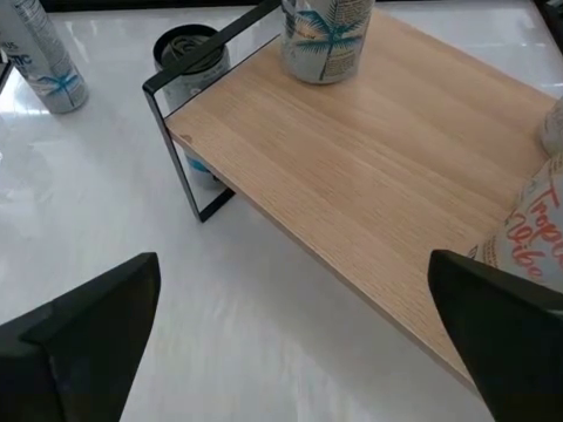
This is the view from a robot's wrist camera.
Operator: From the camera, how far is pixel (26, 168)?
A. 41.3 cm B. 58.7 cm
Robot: A
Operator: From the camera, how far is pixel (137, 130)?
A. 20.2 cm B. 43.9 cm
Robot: B
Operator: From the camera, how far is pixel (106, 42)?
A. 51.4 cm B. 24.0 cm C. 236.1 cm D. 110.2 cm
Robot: A
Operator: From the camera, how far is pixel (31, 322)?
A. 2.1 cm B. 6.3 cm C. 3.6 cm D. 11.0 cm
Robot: B
